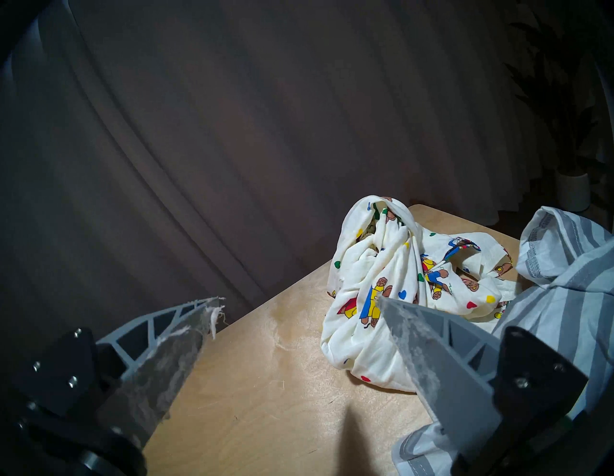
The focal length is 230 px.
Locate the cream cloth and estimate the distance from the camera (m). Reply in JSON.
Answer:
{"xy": [375, 266], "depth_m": 0.227}

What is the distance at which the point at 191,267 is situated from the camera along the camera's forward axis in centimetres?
86.6

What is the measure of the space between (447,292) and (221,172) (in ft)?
2.60

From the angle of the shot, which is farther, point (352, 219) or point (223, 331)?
point (223, 331)

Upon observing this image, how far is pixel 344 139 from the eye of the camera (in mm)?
904

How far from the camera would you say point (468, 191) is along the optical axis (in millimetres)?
1118

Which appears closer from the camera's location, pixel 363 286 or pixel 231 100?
pixel 363 286

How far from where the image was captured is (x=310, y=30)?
2.448 feet

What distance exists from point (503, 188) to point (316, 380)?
4.861 feet

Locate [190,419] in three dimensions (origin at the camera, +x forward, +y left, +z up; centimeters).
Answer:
(29.4, 16.5, -26.7)

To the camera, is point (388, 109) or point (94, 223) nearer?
point (94, 223)

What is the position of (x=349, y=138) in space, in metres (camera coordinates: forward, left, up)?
(0.908, -0.182, 0.392)

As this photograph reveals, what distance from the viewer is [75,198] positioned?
26.77 inches

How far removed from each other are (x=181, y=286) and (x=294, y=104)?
81.1 cm

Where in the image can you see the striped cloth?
[564, 298]

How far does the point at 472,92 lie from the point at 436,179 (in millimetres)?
443

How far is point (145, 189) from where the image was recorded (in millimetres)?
743

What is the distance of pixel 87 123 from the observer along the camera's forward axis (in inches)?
24.62

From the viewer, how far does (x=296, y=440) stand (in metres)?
0.21
